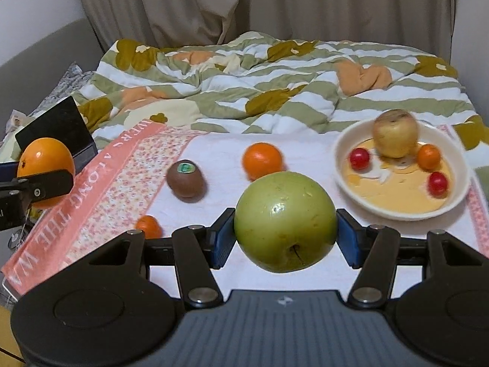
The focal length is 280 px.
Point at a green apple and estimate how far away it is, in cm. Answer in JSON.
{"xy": [286, 221], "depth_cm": 11.3}
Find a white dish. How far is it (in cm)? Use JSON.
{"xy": [456, 194], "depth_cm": 30.9}
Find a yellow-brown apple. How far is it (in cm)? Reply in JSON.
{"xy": [395, 133], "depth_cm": 36.0}
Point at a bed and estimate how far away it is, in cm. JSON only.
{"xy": [264, 85], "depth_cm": 101.9}
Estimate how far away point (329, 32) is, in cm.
142.4
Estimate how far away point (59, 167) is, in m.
0.16
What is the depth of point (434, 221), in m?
0.31
